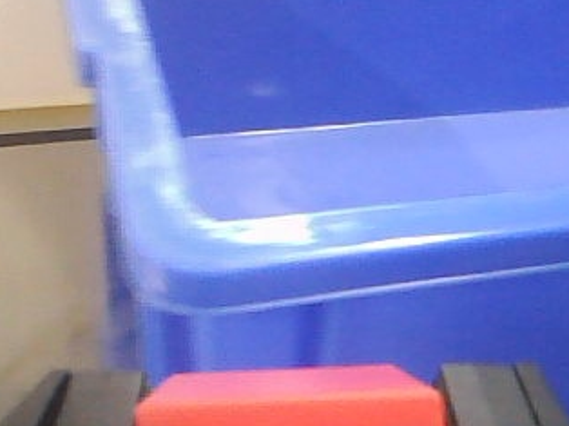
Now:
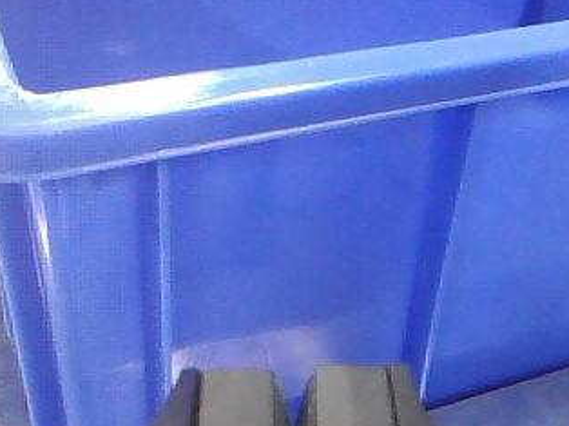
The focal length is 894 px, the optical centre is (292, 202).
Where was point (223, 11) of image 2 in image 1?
[375, 60]
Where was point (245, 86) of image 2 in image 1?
[430, 227]
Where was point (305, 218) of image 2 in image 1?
[471, 351]
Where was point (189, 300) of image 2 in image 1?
out of view
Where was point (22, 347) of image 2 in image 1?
out of view
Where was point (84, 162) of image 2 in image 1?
[256, 301]
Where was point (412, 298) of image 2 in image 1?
out of view
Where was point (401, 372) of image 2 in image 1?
on the gripper
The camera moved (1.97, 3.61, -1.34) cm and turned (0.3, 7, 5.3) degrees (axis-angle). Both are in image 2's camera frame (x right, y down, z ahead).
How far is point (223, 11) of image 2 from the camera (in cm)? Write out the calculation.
Same point in image 1: (375, 60)
Lens distortion: small
Without the rotation = (375, 60) rotated by (-0.3, -7, -5.3) degrees = (252, 63)
Shift in y = 63 - 11 = 52 px
Pixels from centre = 63 - 202 = -139 px
Depth = (focal length · move down - pixels from centre · move ahead) / shift = (894 · 3.61 - (-139) · (-1.34)) / 52 = (3227.34 - 186.26) / 52 = 3041.08 / 52 = 58.5 cm
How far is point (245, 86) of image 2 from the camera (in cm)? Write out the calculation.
Same point in image 1: (430, 227)
Lens distortion: small
Without the rotation = (430, 227) rotated by (-0.3, -7, -5.3) degrees = (322, 224)
Shift in y = 224 - 86 = 138 px
Pixels from centre = 224 - 202 = 22 px
Depth = (focal length · move down - pixels from centre · move ahead) / shift = (894 · 3.61 - 22 · (-1.34)) / 138 = (3227.34 - (-29.48)) / 138 = 3256.82 / 138 = 23.6 cm
